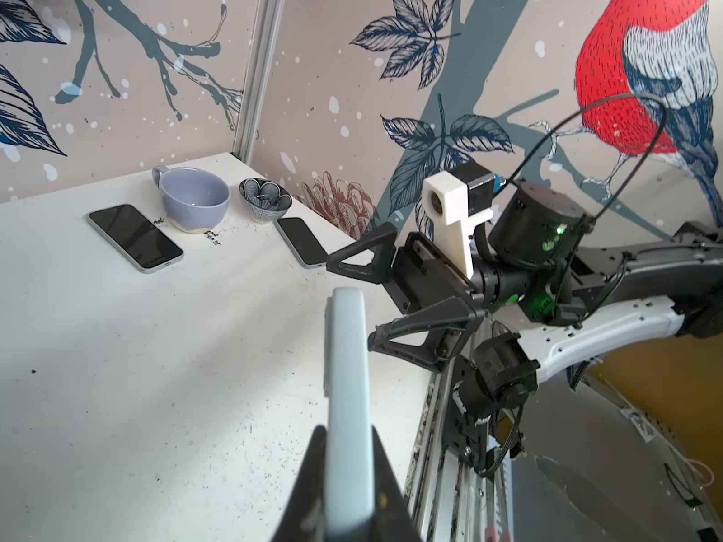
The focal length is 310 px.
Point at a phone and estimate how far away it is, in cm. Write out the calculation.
Position in the image: (120, 222)
Endpoints: (120, 251), (149, 220)
Size in the image = √((149 - 120)² + (251 - 220)²) = 42 px
Physical size ≈ 7.4 cm
Distance from the camera = focal length · physical size / size in the image = 310 · 7.4 / 42 = 54.6 cm
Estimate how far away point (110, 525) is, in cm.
27.6
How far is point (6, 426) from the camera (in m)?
0.29
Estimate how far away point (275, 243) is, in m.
0.65
